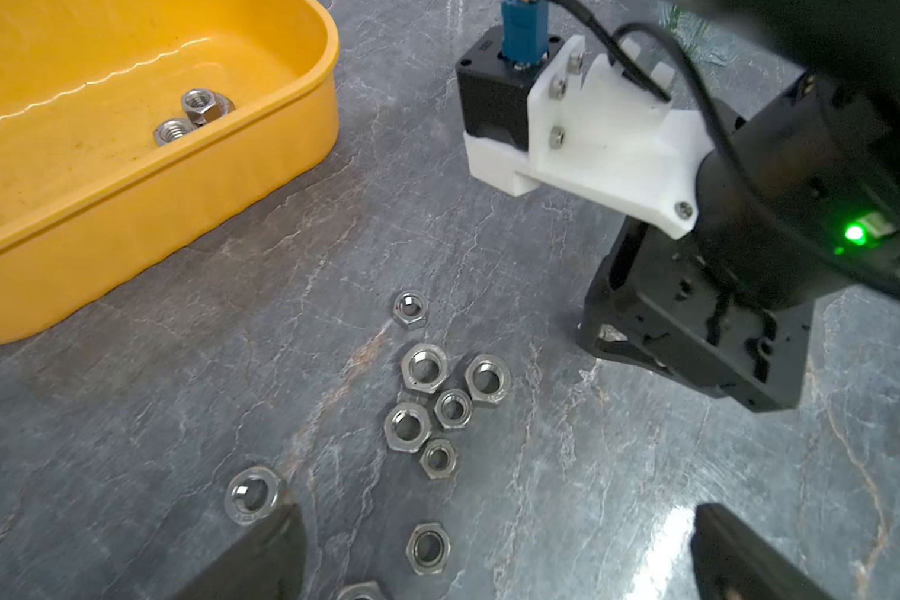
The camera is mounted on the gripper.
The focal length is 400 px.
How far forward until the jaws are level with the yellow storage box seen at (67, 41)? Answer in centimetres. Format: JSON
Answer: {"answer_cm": 21.6}
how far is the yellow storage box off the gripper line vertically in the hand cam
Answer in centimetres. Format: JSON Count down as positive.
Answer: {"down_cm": -10.9}
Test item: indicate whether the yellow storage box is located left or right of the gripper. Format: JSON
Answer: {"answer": "left"}
